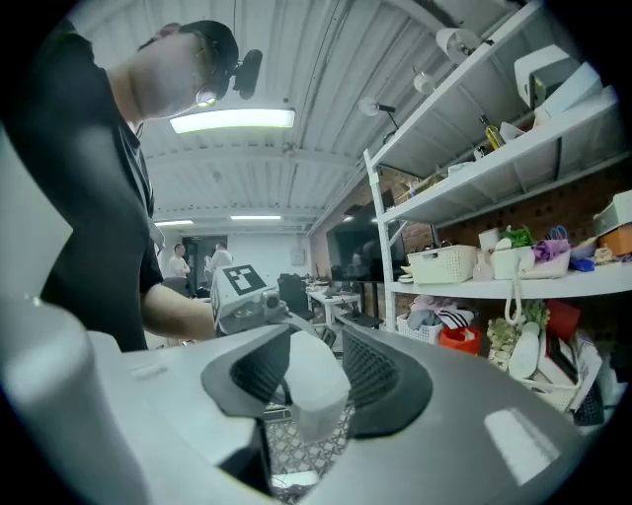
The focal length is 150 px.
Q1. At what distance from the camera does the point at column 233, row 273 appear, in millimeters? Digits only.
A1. 195

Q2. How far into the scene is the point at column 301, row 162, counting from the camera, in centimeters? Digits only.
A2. 192.5

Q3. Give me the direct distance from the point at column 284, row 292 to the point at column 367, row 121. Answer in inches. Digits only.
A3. 116.8

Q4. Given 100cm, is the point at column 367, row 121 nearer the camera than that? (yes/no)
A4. no

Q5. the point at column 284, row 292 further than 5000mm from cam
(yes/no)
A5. no

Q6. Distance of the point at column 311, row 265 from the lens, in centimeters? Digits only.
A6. 486.0

